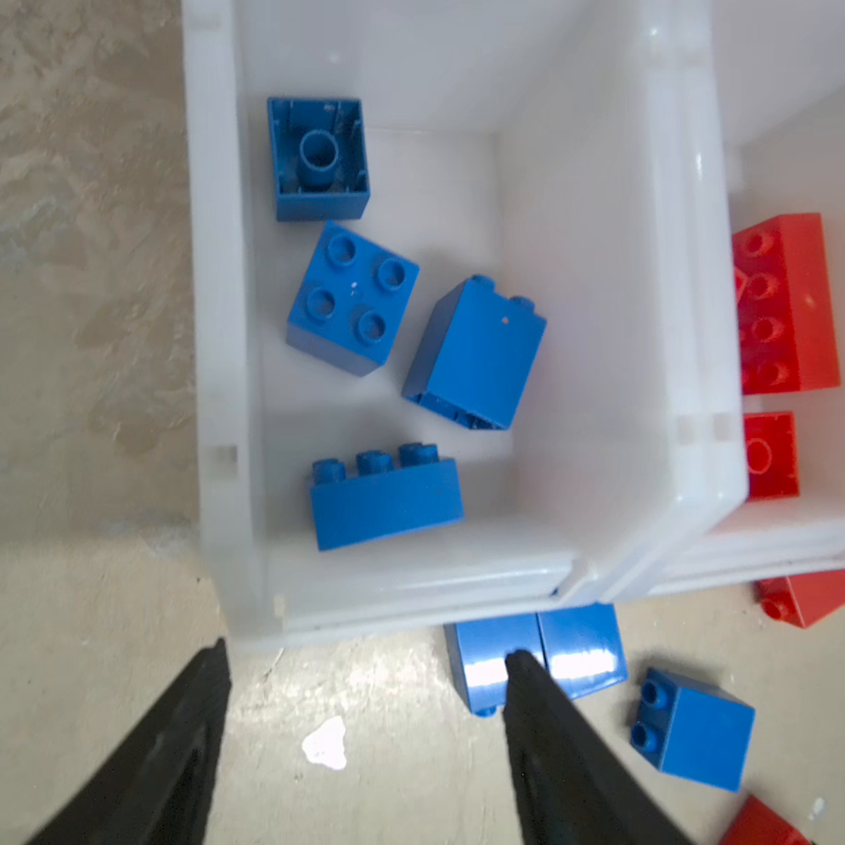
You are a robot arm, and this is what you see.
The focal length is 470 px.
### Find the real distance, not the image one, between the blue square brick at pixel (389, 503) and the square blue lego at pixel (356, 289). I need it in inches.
Estimated: 2.5 inches.

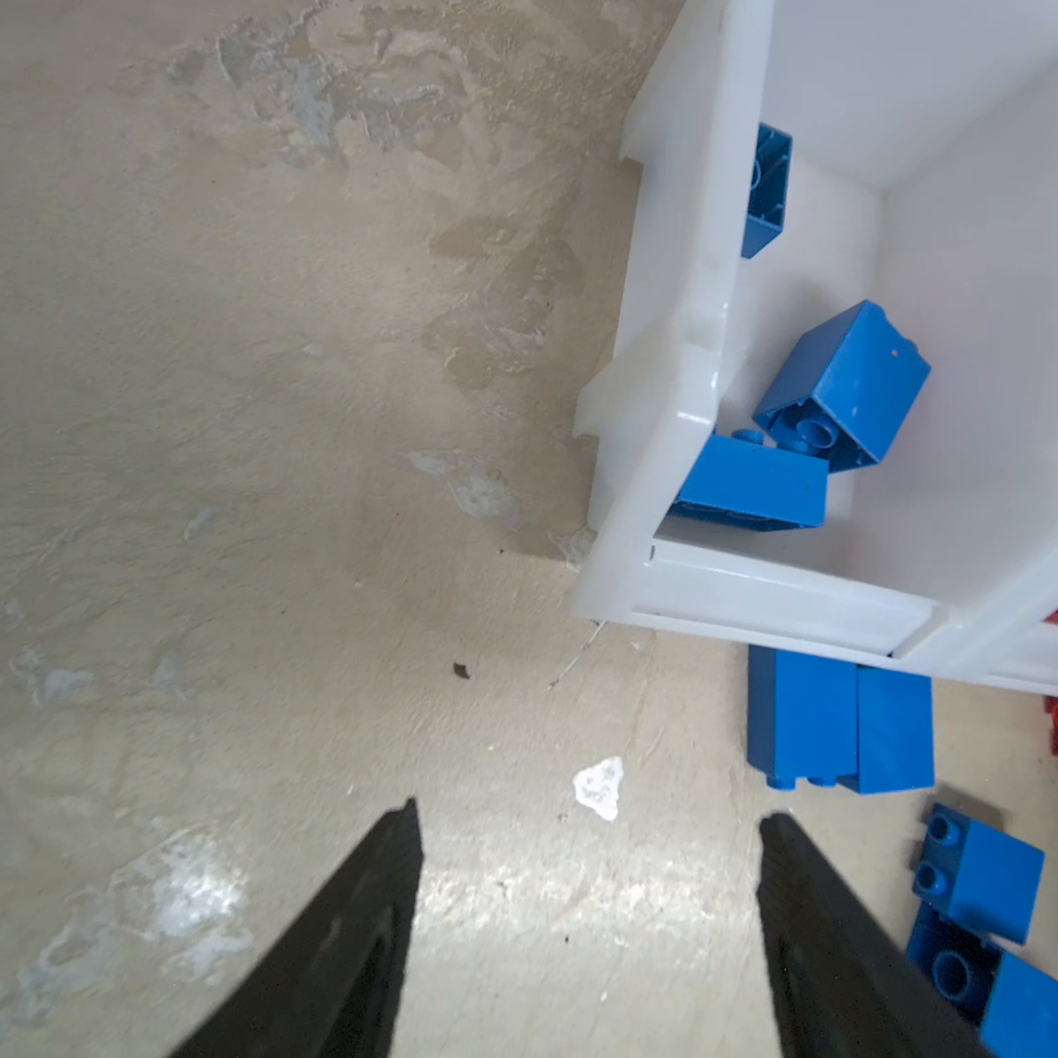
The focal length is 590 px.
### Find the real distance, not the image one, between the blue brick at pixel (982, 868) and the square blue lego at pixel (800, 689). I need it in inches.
Estimated: 3.7 inches.

